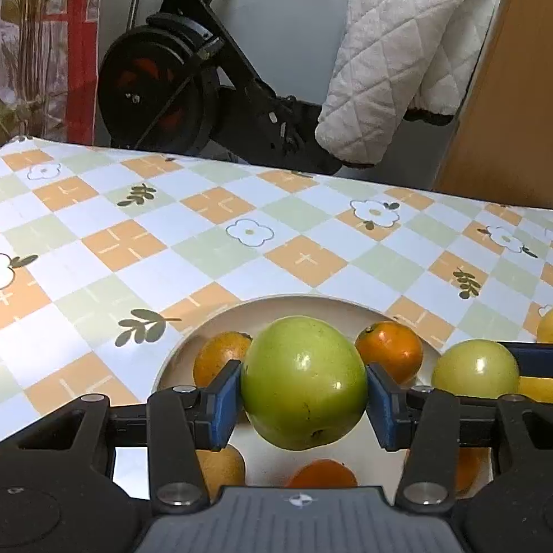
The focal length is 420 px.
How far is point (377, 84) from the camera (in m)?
0.77
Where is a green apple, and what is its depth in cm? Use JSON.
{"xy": [303, 388], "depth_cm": 12.8}
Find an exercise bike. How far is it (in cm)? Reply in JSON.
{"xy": [163, 97], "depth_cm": 112.8}
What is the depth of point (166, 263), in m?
0.32
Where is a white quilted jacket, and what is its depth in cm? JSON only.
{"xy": [421, 12], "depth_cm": 67.3}
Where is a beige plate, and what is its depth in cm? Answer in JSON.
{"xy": [269, 464], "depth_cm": 21.0}
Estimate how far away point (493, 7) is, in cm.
69.9
